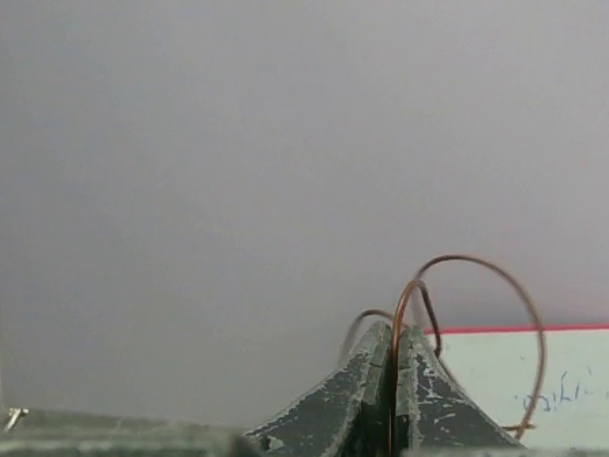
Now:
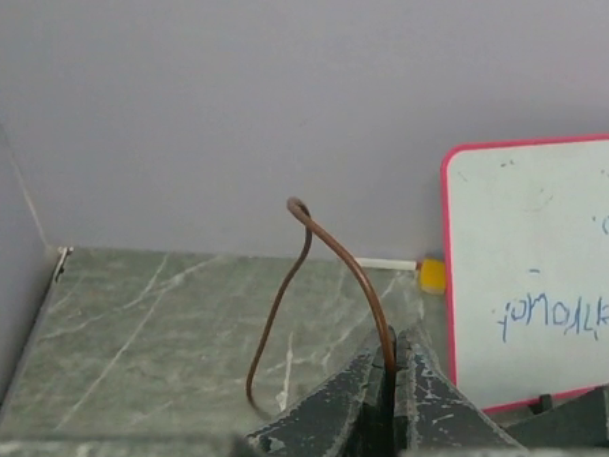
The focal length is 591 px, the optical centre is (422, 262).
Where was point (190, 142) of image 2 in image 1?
[167, 316]
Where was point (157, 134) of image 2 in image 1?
[139, 308]
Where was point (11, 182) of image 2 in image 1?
out of view
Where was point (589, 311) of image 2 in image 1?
out of view
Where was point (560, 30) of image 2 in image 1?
[486, 245]
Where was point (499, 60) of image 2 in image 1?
[438, 265]
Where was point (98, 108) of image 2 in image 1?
[91, 283]
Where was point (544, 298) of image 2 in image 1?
out of view
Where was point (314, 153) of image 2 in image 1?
[276, 332]
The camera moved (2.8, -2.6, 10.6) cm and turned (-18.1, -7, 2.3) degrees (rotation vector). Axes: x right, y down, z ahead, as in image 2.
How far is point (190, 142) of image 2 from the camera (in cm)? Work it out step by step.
In image 1: (167, 316)
Lens distortion: small
Corrected for the turn = (167, 316) rotated by (18.1, 7, -2.3) degrees = (244, 137)
Disparity in x = 244 - 190 = 54 px
Pixels from centre = 244 - 422 = -178 px
Depth = (focal length * move right - pixels from centre * move ahead) / disparity = (591 * 2.8 - (-178) * 10.6) / 54 = (1654.8 - (-1886.8)) / 54 = 3541.6 / 54 = 65.6 cm
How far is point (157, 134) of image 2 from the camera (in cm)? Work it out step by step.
In image 1: (139, 308)
Lens distortion: small
Corrected for the turn = (139, 308) rotated by (18.1, 7, -2.3) degrees = (217, 131)
Disparity in x = 217 - 157 = 60 px
Pixels from centre = 217 - 422 = -205 px
Depth = (focal length * move right - pixels from centre * move ahead) / disparity = (591 * 2.8 - (-205) * 10.6) / 60 = (1654.8 - (-2173)) / 60 = 3827.8 / 60 = 63.8 cm
